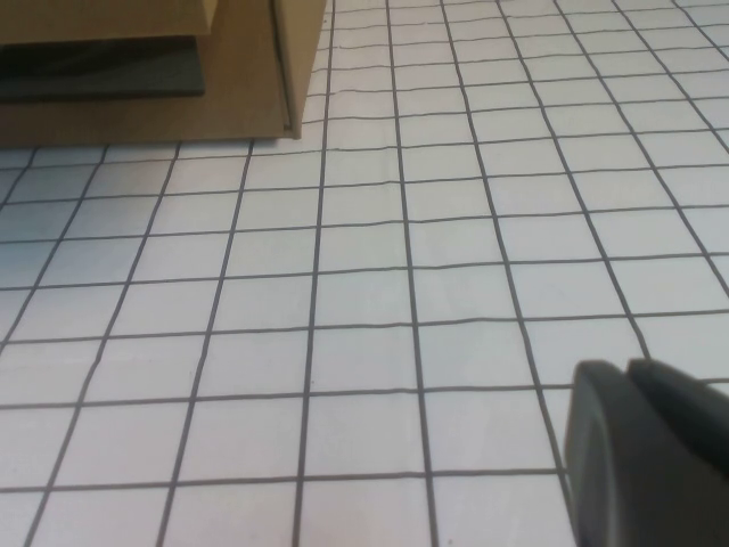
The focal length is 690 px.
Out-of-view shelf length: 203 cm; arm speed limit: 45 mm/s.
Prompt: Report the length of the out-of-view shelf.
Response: The shelf is 203 cm long.

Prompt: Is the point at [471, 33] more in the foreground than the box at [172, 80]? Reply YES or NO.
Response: NO

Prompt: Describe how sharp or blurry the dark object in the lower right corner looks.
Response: It looks blurry and out of focus.

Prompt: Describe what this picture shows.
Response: A white surface with a grid of dark lines stretches away from the camera, with a brown box-like structure with a dark opening at the upper left and a blurry dark gripper part at the lower right.

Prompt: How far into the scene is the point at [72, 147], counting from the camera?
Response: 17.6 inches

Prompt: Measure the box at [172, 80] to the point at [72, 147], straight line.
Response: 3.5 inches

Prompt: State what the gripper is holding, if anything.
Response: The gripper doesn't appear to be holding anything.

